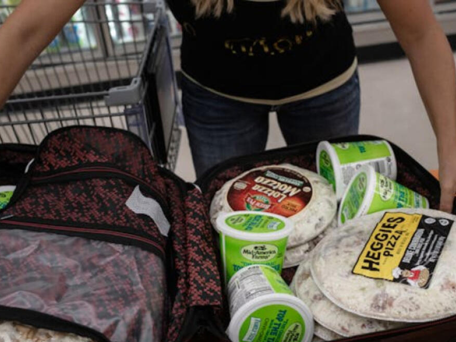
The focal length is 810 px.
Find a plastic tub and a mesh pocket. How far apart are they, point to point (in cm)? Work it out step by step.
Plastic tub: pixel (375, 196), depth ≈ 137.8 cm
Mesh pocket: pixel (63, 287), depth ≈ 122.7 cm
Offset across the image ≈ 51.6 cm
Depth offset = 137.8 - 122.7 = 15.1 cm
Distance = √(offset across the image² + depth offset²) = √(51.6² + 15.1²) = 53.8 cm
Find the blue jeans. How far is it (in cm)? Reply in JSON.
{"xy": [253, 120], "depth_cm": 185.7}
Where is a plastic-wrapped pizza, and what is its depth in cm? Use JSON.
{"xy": [407, 266], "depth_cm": 124.3}
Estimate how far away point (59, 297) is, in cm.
121.3
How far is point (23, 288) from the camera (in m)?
1.213
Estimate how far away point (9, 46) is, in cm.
142.1
